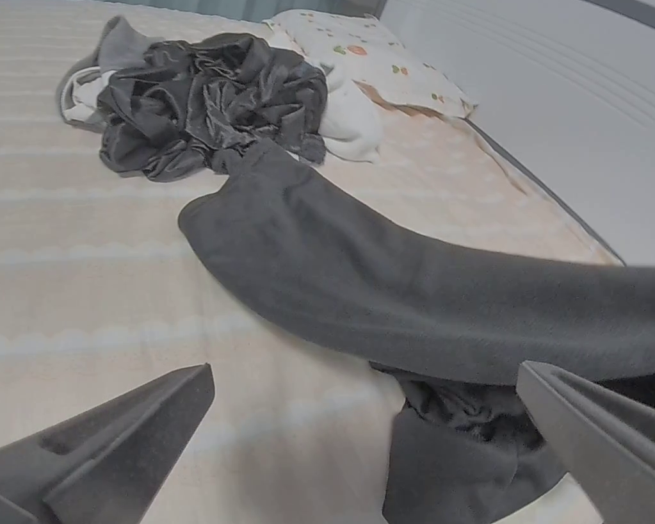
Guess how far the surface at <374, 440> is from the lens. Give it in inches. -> 8.5 inches
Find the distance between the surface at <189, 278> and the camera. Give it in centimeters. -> 26.2 centimeters
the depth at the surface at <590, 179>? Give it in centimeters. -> 51.3 centimeters
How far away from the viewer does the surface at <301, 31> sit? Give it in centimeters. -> 81.0 centimeters
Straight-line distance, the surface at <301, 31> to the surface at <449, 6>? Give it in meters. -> 0.457 meters
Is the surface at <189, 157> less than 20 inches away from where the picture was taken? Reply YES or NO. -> YES
